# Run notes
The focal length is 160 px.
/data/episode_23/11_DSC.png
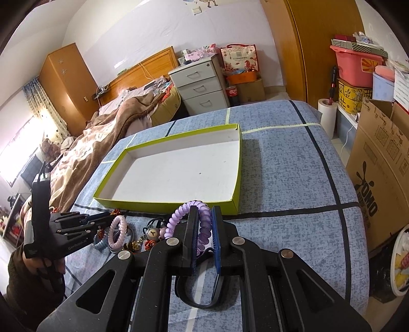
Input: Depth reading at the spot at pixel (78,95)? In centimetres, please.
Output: Around 155cm.
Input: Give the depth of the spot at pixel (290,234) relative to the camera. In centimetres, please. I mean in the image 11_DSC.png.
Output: Around 14cm.
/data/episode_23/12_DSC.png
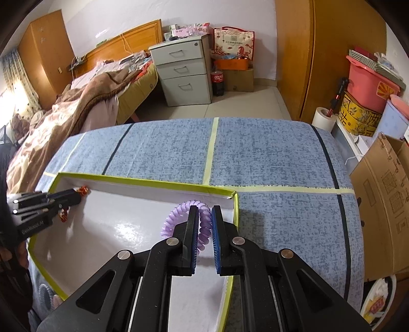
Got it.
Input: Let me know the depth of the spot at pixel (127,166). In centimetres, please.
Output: Around 20cm.
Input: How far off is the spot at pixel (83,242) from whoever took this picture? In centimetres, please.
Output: Around 14cm.
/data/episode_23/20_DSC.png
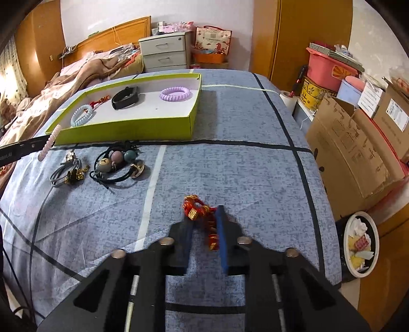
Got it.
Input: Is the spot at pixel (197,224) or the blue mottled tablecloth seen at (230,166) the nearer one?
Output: The spot at pixel (197,224).
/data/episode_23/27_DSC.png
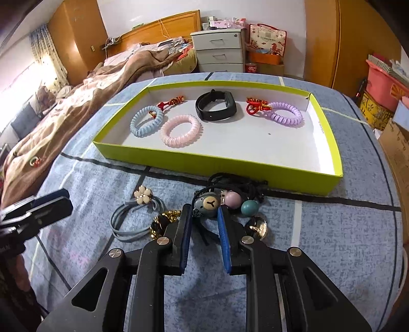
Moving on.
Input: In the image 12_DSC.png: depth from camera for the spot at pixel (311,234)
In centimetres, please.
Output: Around 11cm.
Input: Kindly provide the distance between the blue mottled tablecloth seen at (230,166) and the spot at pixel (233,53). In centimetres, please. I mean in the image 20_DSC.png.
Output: Around 176cm.
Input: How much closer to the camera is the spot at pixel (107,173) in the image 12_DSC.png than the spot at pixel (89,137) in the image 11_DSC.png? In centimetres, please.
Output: 95cm.
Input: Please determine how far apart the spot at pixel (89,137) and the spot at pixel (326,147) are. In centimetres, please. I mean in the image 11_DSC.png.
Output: Around 159cm.
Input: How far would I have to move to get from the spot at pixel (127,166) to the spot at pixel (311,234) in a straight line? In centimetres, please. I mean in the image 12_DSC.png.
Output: Around 23cm.
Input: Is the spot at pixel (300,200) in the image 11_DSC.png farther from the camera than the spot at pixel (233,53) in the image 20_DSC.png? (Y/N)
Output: N.
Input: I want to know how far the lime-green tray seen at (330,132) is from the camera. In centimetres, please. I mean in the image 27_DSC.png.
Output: Around 12cm.
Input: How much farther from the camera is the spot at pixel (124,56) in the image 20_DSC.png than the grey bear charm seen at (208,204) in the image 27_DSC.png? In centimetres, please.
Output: 92cm.
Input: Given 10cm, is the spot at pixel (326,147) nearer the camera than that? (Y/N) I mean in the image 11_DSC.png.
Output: N.
